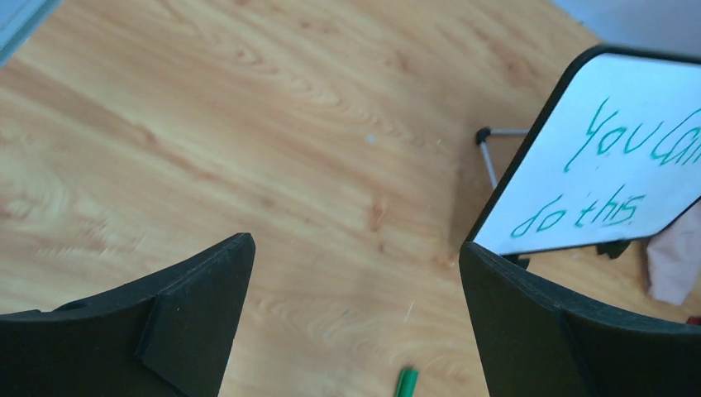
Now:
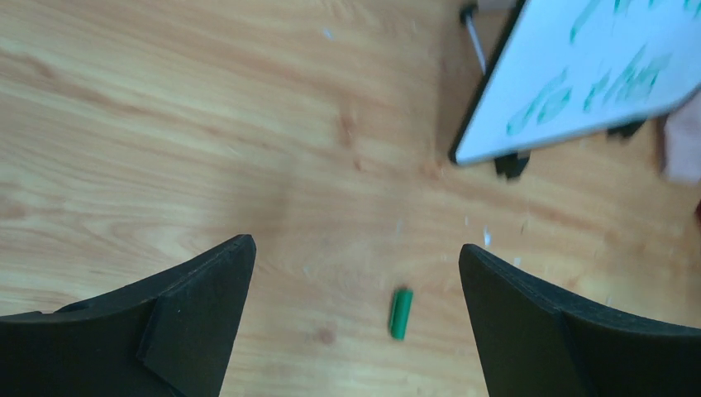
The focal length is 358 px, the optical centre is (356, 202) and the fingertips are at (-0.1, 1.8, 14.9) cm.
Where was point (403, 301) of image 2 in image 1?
[409, 380]
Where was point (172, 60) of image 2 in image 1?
[247, 143]
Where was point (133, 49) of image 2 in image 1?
[220, 130]
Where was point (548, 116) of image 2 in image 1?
[546, 226]
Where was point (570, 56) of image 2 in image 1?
[568, 182]
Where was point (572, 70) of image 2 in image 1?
[568, 194]
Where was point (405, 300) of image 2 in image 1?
[410, 379]
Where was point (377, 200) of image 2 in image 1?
[394, 281]
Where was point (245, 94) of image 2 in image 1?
[298, 177]
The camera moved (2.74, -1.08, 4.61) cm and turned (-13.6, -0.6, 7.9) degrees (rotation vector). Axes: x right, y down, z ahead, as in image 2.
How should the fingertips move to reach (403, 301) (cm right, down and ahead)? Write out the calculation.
In image 1: (409, 380)
Lens distortion: small
Corrected for the turn = (409, 380) rotated by (13.6, 0.6, -7.9) degrees = (425, 276)
Disparity in y = 276 - 301 = -25 px
Pixels from centre = 276 - 202 = 74 px
Depth = (focal length * move down - pixels from centre * move ahead) / disparity = (358 * (-1.08) - 74 * 4.61) / (-25) = (-386.64 - 341.14) / (-25) = -727.78 / (-25) = 29.1 cm
Right of the camera = (x - centre x) * depth / focal length = (403 - 356) * 29.1 / 358 = 3.8 cm
Down from the camera = (y - centre y) * depth / focal length = (301 - 202) * 29.1 / 358 = 8.0 cm
Offset = (right, down, depth) - fingertips = (3.8, 8.0, 29.1) - (-0.1, 1.8, 14.9) = (3.9, 6.2, 14.2) cm
Between the fingers? no
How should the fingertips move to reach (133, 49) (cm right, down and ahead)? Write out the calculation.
In image 1: (220, 130)
Lens distortion: small
Corrected for the turn = (220, 130) rotated by (13.6, 0.6, -7.9) degrees = (199, 57)
Disparity in x = 199 - 133 = 66 px
Pixels from centre = 199 - 356 = -157 px
Depth = (focal length * move right - pixels from centre * move ahead) / disparity = (358 * 2.74 - (-157) * 4.61) / 66 = (980.92 - (-723.77)) / 66 = 1704.69 / 66 = 25.8 cm
Right of the camera: about -16.3 cm
Down from the camera: about -11.2 cm
Offset = (right, down, depth) - fingertips = (-16.3, -11.2, 25.8) - (-0.1, 1.8, 14.9) = (-16.2, -13.0, 10.9) cm
Between the fingers? no
